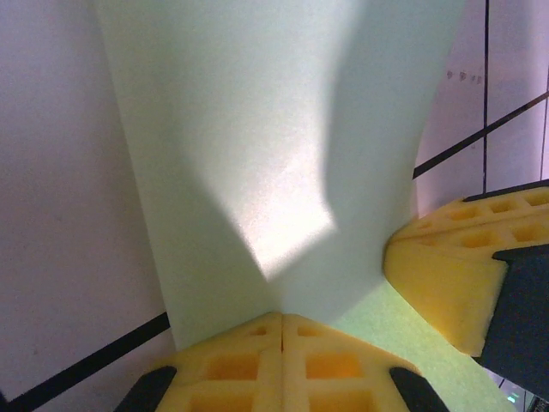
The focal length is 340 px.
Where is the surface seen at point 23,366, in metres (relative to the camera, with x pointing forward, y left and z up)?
(0.058, 0.043, -0.028)

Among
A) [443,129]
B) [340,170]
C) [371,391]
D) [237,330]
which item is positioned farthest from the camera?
[443,129]

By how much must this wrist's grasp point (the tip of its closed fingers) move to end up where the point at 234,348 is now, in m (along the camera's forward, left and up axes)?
(-0.022, 0.010, 0.004)

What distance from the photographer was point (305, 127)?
0.091 meters

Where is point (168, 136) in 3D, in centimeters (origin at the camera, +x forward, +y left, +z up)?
(6.8, 2.1, 1.4)

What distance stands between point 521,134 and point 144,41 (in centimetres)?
22.3

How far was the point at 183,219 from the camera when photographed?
73mm

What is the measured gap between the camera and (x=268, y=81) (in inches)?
3.19

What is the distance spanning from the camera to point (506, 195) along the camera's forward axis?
12.3 cm

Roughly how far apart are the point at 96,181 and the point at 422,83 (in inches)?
4.55

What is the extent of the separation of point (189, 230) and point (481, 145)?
0.158 metres

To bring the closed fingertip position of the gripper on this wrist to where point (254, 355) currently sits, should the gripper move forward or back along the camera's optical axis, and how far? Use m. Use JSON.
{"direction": "back", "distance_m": 0.023}

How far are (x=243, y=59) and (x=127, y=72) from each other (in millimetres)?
26

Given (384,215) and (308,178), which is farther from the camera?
(384,215)

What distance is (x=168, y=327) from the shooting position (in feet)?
0.246

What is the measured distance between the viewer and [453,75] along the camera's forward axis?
138 millimetres

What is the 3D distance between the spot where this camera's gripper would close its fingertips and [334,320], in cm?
2.6

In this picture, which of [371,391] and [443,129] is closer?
[371,391]

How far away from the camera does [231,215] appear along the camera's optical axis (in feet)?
0.263

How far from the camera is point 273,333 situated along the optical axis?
0.078m

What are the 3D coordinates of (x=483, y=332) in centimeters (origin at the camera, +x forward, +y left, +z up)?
(9.9, -6.2, -3.7)

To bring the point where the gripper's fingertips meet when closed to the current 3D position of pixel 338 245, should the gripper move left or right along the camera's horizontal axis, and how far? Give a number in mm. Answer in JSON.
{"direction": "right", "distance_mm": 19}

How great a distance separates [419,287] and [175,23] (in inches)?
4.10

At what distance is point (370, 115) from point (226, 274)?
67 mm

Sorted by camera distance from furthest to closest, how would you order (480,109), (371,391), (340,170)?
1. (480,109)
2. (340,170)
3. (371,391)

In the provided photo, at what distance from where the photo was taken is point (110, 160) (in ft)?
0.204

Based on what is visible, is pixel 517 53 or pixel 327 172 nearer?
pixel 327 172
